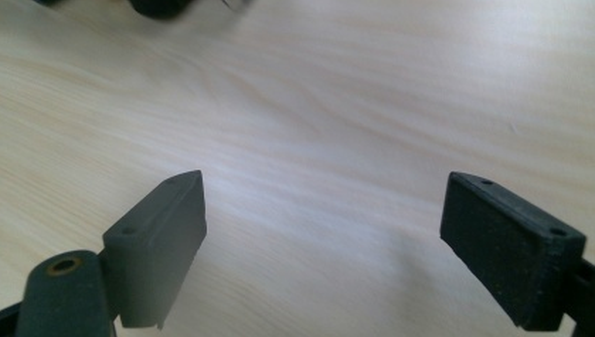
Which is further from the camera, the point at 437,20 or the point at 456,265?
the point at 437,20

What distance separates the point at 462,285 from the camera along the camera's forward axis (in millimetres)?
115

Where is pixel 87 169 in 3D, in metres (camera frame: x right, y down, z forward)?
(-0.105, 0.000, 0.152)

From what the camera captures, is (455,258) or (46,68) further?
(46,68)

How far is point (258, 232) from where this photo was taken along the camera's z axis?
0.130 meters

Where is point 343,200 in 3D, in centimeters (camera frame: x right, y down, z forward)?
(2.0, 1.4, 13.4)

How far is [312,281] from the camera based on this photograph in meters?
0.120

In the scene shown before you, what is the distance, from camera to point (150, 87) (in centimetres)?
17.2

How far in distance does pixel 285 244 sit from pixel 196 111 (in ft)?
0.281

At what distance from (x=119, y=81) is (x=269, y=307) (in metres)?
0.151

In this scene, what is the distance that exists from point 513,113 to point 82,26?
26.0 cm

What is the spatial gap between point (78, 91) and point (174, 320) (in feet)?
0.468

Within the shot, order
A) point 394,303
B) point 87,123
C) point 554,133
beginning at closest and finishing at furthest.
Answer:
point 394,303
point 554,133
point 87,123

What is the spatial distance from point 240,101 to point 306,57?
0.045 metres

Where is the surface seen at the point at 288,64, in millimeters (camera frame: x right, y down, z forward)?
(-5, -58, 171)

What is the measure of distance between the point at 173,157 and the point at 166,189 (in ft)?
0.236

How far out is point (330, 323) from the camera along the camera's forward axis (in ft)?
0.371

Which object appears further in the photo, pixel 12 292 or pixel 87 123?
pixel 87 123

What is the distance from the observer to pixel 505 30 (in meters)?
0.168

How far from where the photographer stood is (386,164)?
13.9 cm

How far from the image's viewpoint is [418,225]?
0.413 feet

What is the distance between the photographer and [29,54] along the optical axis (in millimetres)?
194

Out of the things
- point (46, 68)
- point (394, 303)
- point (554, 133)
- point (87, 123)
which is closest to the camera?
point (394, 303)
